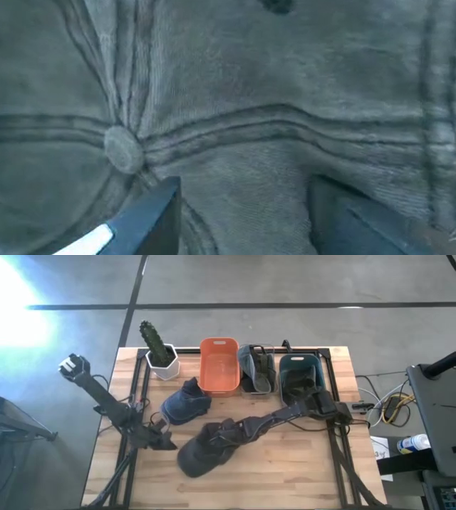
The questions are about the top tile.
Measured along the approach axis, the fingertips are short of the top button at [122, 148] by 1.4 cm.
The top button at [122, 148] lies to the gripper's left.
